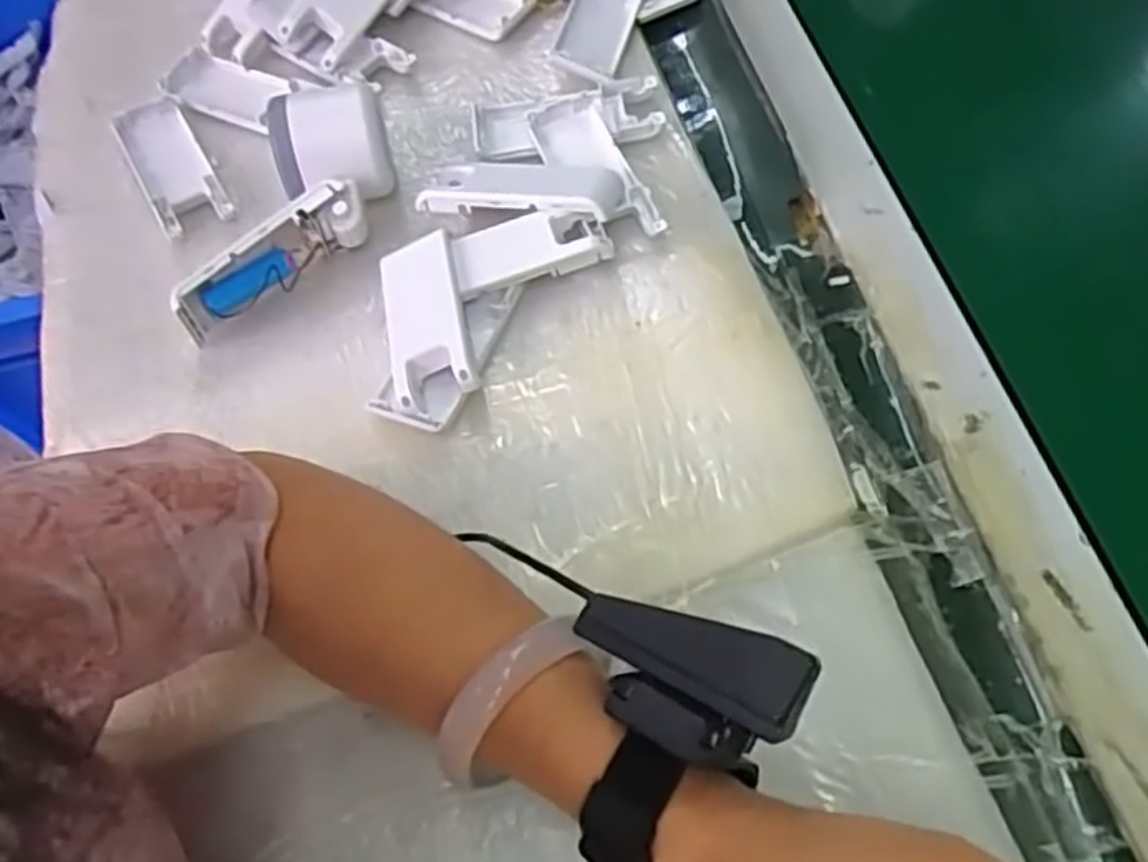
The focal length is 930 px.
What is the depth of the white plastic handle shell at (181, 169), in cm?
52.3
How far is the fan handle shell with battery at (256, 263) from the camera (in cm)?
45.7
